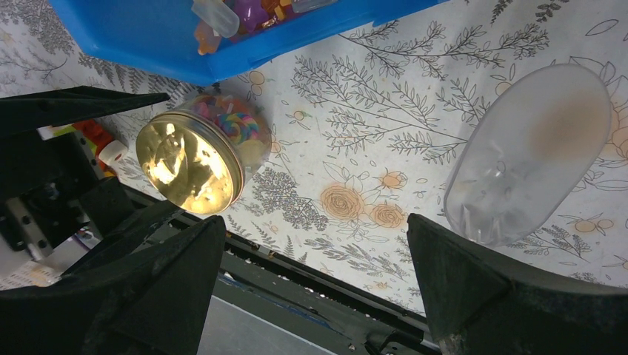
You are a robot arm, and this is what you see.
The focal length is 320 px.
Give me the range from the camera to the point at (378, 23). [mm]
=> Around 147 mm.
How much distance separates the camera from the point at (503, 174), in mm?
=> Looks like 223 mm.
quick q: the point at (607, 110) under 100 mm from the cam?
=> nope
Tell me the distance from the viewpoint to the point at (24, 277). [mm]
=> Approximately 611 mm.
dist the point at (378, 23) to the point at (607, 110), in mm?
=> I get 145 mm.
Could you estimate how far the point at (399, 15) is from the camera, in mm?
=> Depth: 142 mm.
